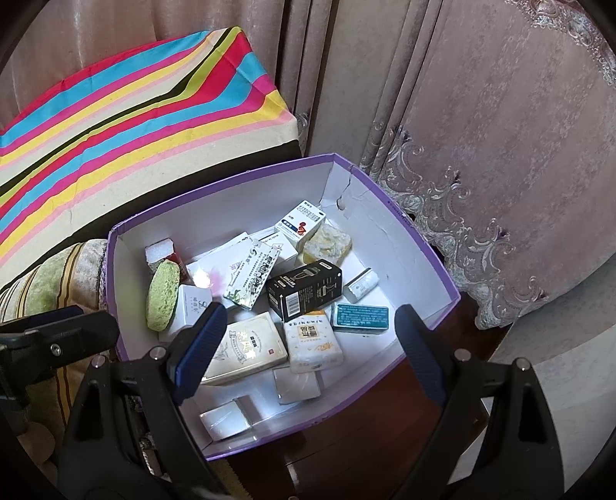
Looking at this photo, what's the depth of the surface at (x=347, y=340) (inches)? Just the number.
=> 11.1
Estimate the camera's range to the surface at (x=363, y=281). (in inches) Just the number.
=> 12.2
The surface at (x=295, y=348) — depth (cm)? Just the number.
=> 21.7
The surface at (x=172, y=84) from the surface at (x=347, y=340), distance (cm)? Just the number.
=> 67.0
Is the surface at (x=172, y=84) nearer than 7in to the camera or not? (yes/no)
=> no
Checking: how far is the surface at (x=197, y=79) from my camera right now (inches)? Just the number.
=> 15.7
